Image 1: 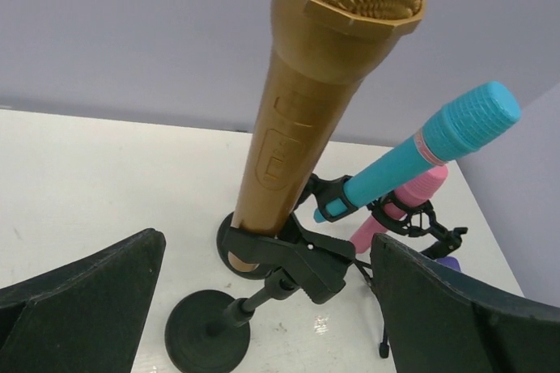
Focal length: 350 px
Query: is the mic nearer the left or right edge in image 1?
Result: Right
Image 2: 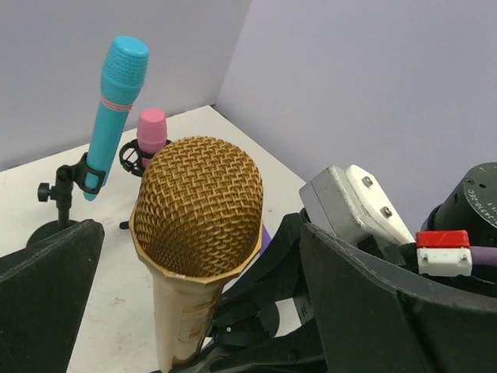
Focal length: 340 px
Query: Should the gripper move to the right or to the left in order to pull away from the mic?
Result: Right
